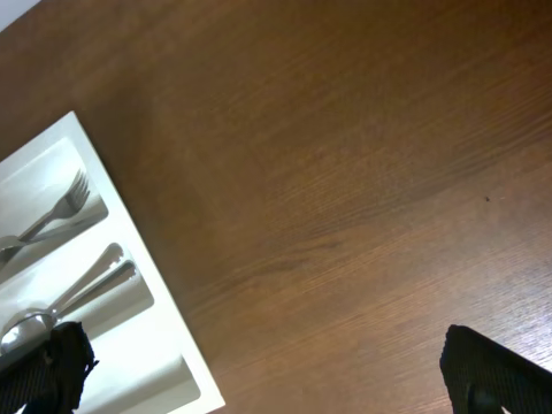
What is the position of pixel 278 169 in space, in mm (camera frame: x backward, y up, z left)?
(-396, 39, -3)

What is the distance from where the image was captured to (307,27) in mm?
388

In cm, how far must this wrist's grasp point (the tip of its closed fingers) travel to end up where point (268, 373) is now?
34.1

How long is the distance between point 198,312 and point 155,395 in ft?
0.33

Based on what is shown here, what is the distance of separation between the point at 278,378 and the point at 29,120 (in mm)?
424

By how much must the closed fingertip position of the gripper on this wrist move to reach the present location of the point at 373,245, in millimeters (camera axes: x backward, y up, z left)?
(-288, -5, -102)

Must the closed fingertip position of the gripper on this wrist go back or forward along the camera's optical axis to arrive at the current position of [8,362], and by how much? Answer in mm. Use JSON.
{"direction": "back", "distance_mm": 27}

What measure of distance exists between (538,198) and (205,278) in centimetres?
34.2

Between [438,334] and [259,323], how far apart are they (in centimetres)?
18.2

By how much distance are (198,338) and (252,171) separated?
19.5 cm

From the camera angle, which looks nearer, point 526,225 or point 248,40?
point 526,225

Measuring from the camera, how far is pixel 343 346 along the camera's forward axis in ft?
1.28

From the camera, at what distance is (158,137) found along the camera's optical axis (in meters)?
0.42

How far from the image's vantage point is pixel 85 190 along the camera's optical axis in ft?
1.38

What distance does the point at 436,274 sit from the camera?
1.225ft

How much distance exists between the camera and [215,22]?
1.325 ft

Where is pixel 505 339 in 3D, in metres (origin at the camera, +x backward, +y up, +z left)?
(-0.365, -0.128, -0.221)

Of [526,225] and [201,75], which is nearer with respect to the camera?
[526,225]

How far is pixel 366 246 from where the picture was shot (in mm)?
384

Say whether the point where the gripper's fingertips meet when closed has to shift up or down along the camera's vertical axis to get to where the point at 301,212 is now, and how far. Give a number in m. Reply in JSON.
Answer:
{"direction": "up", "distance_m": 0.029}

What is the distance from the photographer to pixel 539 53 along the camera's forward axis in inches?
13.96

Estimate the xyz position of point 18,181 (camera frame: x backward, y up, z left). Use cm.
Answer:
(-40.4, 2.9, 28.8)

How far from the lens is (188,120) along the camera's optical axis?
16.17 inches

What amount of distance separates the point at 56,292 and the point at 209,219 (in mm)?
212

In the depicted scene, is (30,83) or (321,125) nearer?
(321,125)
